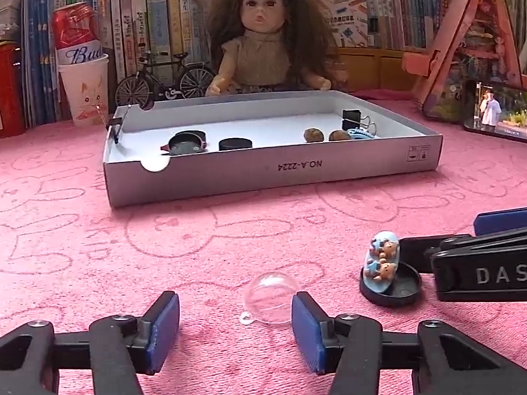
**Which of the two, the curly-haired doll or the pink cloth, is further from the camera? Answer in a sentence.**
For the curly-haired doll versus the pink cloth, the deeper object is the curly-haired doll.

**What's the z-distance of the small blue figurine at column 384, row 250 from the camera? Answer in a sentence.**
In camera coordinates, the small blue figurine at column 384, row 250 has a depth of 7.1 inches.

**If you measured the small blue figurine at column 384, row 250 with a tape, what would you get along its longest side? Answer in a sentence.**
Measured along its longest side, the small blue figurine at column 384, row 250 is about 1.2 inches.

